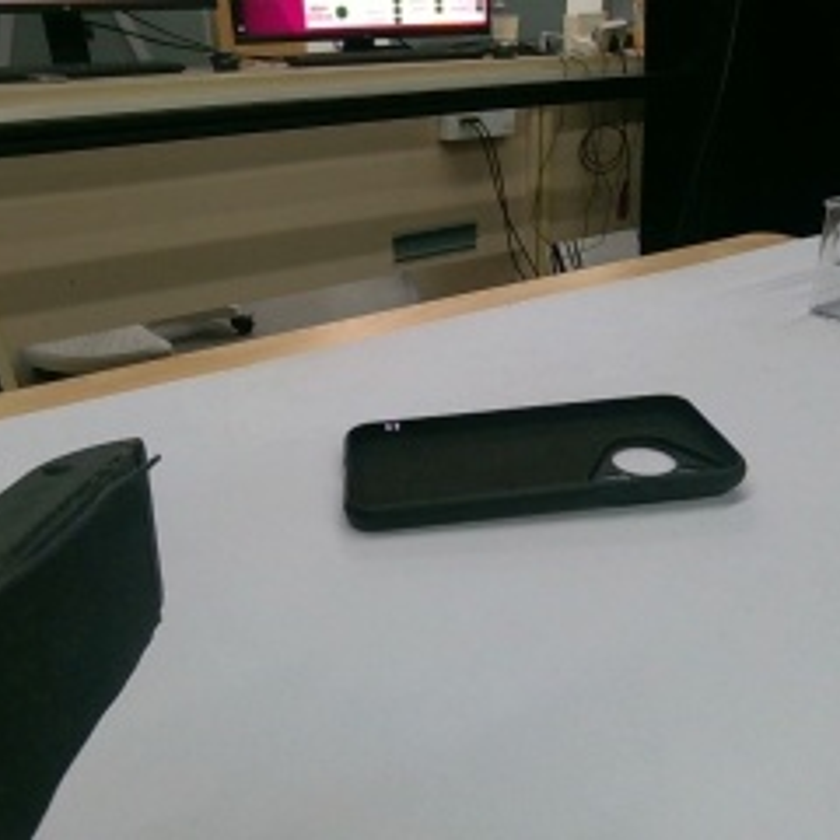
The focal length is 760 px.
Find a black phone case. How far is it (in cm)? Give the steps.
Pixel: (456, 467)
Edges: (348, 479), (724, 441)
Size in pixels = √((724 - 348)² + (479 - 441)²) = 378 px
Actual size ≈ 16.7 cm
Distance from the camera = focal length × actual size / size in pixels = 760 × 16.7 / 378 = 33.6 cm
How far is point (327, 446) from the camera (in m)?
0.365
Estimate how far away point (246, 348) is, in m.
0.542
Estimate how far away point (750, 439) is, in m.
0.357
